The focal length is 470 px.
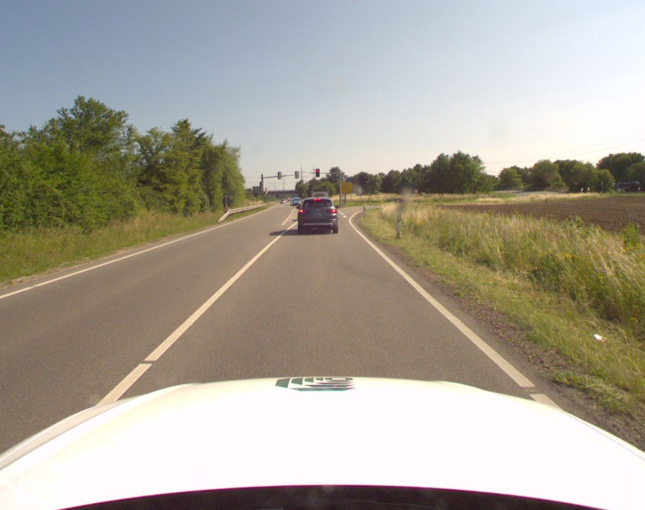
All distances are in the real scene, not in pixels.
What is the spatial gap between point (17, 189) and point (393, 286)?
12958mm

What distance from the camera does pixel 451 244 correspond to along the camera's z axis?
1367cm

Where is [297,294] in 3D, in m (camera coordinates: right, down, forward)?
(-0.41, 0.59, 7.61)

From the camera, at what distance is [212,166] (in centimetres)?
4484

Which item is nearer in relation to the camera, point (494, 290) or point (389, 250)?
point (494, 290)

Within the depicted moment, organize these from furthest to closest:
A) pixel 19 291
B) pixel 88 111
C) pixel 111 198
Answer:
pixel 88 111 → pixel 111 198 → pixel 19 291

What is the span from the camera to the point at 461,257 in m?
11.8

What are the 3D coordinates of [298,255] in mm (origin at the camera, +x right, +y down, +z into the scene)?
(-689, -19, 12867)

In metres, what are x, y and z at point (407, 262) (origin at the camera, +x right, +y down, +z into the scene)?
(1.92, 0.15, 11.05)

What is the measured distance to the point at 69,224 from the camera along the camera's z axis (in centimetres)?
1547

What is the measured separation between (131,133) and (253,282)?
2541cm

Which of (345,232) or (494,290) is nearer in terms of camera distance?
(494,290)

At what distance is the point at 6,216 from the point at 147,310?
1017 centimetres

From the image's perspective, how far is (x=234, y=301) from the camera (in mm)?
7218

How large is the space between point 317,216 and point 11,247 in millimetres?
11160

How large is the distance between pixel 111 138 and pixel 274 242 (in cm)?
1648

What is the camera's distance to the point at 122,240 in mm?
17768

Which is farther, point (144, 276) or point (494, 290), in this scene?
point (144, 276)

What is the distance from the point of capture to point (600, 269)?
291 inches

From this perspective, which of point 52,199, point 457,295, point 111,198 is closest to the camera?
point 457,295

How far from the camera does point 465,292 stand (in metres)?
7.63

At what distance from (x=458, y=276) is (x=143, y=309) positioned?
5.51 meters

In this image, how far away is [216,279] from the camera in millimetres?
9049
